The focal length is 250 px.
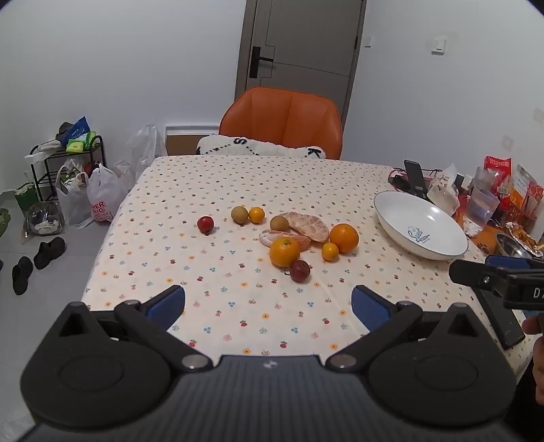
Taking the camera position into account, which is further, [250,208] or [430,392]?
[250,208]

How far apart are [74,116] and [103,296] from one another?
191.2 cm

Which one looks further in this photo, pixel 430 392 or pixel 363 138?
pixel 363 138

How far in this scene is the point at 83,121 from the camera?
4.397 ft

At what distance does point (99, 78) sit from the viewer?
4.080ft

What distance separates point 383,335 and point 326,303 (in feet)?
0.717

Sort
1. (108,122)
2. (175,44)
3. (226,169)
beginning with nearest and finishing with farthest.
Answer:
1. (226,169)
2. (175,44)
3. (108,122)

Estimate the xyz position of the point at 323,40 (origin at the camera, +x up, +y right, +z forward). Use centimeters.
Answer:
(135.3, 38.2, 143.0)

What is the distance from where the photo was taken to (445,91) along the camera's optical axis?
34.59 inches

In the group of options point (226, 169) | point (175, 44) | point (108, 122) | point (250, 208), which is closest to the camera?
point (250, 208)

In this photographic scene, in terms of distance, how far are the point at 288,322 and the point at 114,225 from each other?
29.6 centimetres

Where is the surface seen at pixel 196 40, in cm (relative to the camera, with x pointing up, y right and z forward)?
(124.7, -49.4, 129.4)

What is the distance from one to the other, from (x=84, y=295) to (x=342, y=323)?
0.299 metres

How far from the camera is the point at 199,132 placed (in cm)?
165.1

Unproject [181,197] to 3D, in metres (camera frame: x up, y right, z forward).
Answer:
(0.054, -0.159, 0.431)

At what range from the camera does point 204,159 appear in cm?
58.9

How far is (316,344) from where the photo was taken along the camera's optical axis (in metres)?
0.233

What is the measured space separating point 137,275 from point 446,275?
458 millimetres

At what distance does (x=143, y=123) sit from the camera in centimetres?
154.7

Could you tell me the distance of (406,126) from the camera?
120.1cm

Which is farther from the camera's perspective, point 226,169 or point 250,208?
point 226,169

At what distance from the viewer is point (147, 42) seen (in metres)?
1.207

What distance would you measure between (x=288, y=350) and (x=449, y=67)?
1.366 meters
